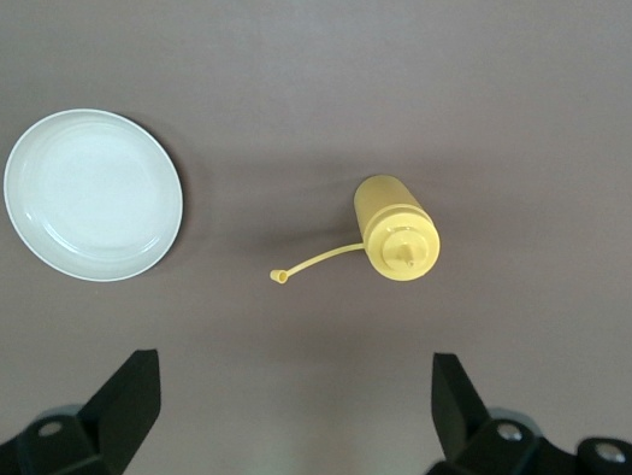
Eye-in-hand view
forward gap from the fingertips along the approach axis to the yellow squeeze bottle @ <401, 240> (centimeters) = 22.0
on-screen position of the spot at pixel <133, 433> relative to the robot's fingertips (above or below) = below
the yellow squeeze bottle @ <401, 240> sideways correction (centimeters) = 7.1 to the right
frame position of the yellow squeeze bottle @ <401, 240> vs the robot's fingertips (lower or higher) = higher
